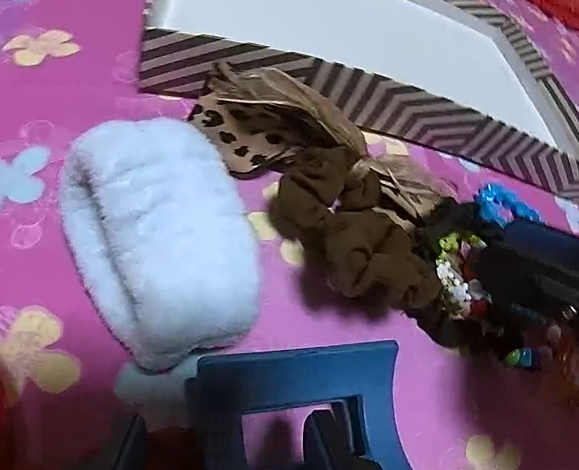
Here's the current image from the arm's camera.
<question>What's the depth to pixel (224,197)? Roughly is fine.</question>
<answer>Estimated at 14 centimetres.</answer>
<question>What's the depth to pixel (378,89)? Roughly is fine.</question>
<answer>Estimated at 21 centimetres.</answer>
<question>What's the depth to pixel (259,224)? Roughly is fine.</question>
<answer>Estimated at 18 centimetres.</answer>
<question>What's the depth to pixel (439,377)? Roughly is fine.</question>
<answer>Estimated at 17 centimetres.</answer>
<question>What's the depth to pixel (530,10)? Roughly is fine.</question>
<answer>Estimated at 64 centimetres.</answer>
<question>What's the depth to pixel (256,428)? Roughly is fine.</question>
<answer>Estimated at 14 centimetres.</answer>
